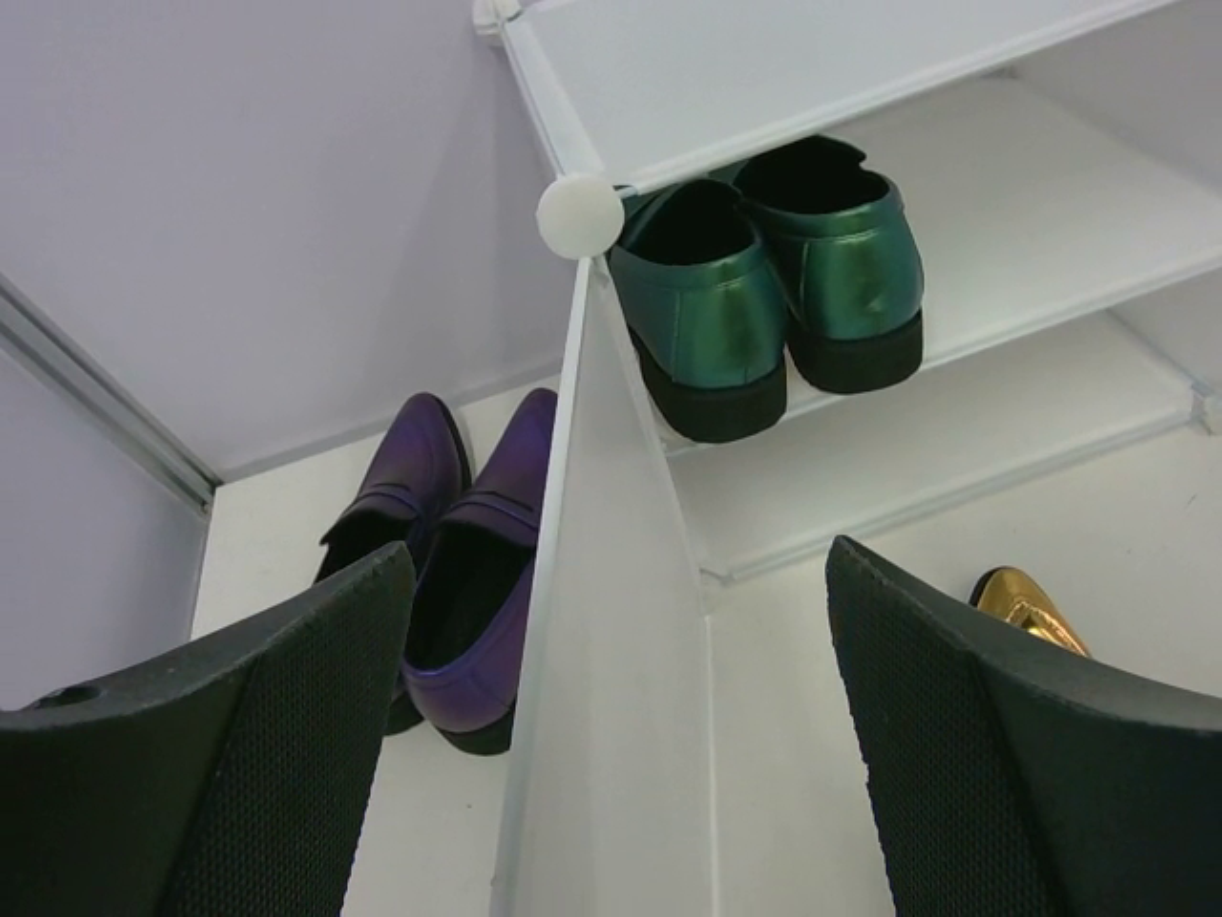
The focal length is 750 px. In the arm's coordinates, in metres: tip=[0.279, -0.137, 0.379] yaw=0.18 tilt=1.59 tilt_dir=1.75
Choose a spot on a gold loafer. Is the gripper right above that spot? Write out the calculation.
Gold loafer: at (1007, 593)
Spot straight below the gripper: (756, 909)
Offset right in the picture ≈ 0.174 m
Offset up in the picture ≈ 0.152 m
Picture right, in the arm's axes = (cos(yaw), sin(yaw)) = (cos(0.18), sin(0.18)) = (0.984, 0.179)
Picture up, in the arm's axes = (-sin(yaw), cos(yaw)) = (-0.179, 0.984)
Move = offset right * picture right + offset up * picture up = 0.174 * (0.984, 0.179) + 0.152 * (-0.179, 0.984) = (0.144, 0.181) m
New position = tip + move = (0.279, -0.137) + (0.144, 0.181) = (0.423, 0.044) m
Length of the move = sqrt(0.144^2 + 0.181^2) = 0.231 m
Lined up (within 0.02 m)? 0.231 >= 0.02, so no
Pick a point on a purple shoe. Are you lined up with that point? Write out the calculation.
Purple shoe: at (472, 597)
Spot straight below the gripper: (756, 909)
Offset right in the picture ≈ -0.172 m
Offset up in the picture ≈ 0.188 m
Picture right, in the arm's axes = (cos(yaw), sin(yaw)) = (cos(0.18), sin(0.18)) = (0.984, 0.179)
Picture up, in the arm's axes = (-sin(yaw), cos(yaw)) = (-0.179, 0.984)
Move = offset right * picture right + offset up * picture up = -0.172 * (0.984, 0.179) + 0.188 * (-0.179, 0.984) = (-0.203, 0.154) m
New position = tip + move = (0.279, -0.137) + (-0.203, 0.154) = (0.076, 0.017) m
Length of the move = sqrt((-0.203)^2 + 0.154^2) = 0.255 m
Lined up (within 0.02 m)? 0.255 >= 0.02, so no
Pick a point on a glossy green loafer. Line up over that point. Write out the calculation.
Glossy green loafer: at (829, 218)
Spot straight below the gripper: (756, 909)
Offset right in the picture ≈ 0.088 m
Offset up in the picture ≈ 0.259 m
Picture right, in the arm's axes = (cos(yaw), sin(yaw)) = (cos(0.18), sin(0.18)) = (0.984, 0.179)
Picture up, in the arm's axes = (-sin(yaw), cos(yaw)) = (-0.179, 0.984)
Move = offset right * picture right + offset up * picture up = 0.088 * (0.984, 0.179) + 0.259 * (-0.179, 0.984) = (0.040, 0.271) m
New position = tip + move = (0.279, -0.137) + (0.040, 0.271) = (0.319, 0.134) m
Length of the move = sqrt(0.040^2 + 0.271^2) = 0.274 m
Lined up before moving (within 0.02 m)? 0.274 >= 0.02, so no
